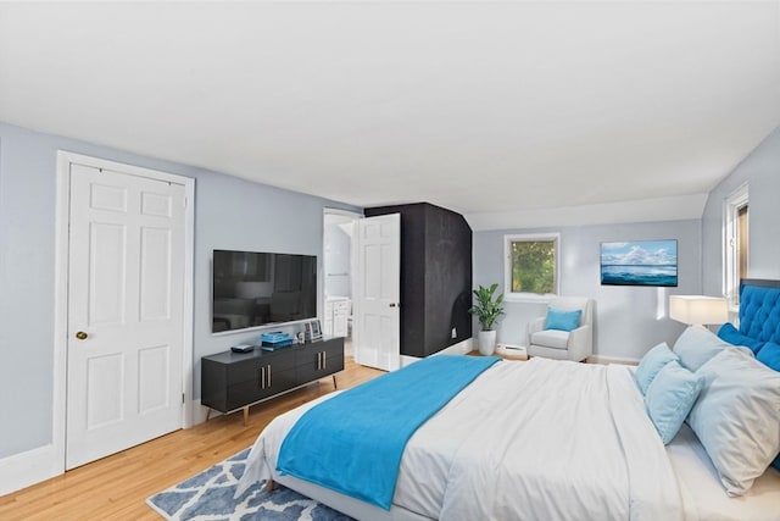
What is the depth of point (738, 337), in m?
2.577
